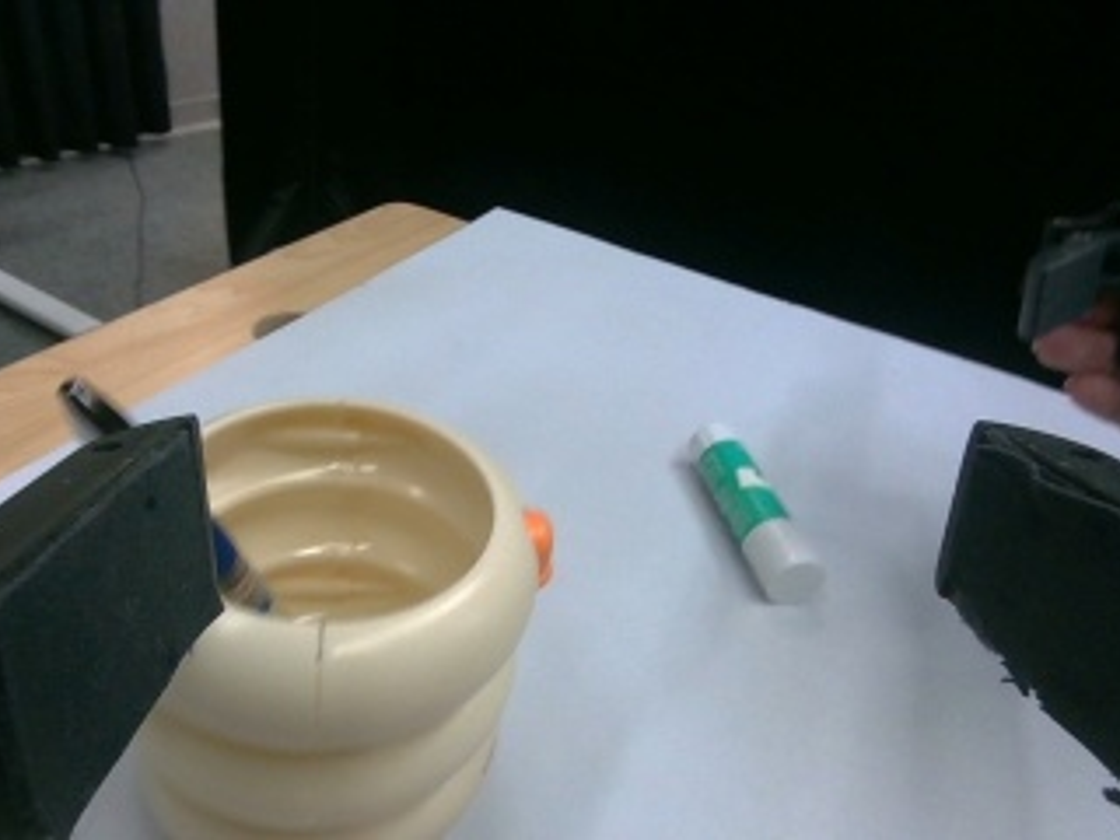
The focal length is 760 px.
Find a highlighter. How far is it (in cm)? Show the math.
Location: (785, 565)
Opposite edges: (730, 528), (779, 499)
Apparent size = √((779 − 730)² + (528 − 499)²) = 57 px
Real size ≈ 2.4 cm
Distance = focal length × real size / apparent size = 760 × 2.4 / 57 = 32.0 cm
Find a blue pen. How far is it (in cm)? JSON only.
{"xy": [239, 575], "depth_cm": 16.8}
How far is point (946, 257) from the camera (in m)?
1.033
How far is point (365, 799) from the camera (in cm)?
17.1
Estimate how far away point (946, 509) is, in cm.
39.1
